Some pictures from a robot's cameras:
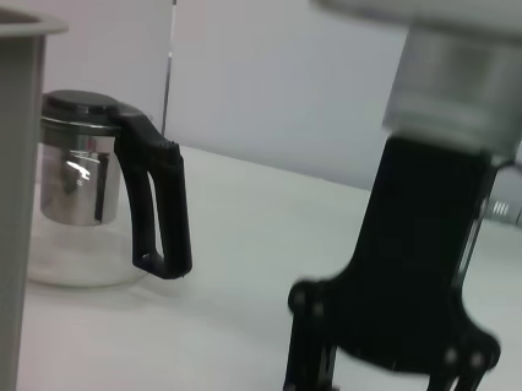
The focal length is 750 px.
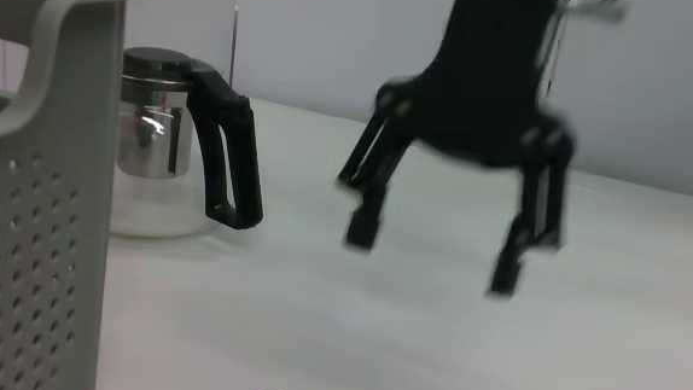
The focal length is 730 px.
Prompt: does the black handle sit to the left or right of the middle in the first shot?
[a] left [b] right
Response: [a] left

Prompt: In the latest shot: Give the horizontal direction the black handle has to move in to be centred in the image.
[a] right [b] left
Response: [a] right

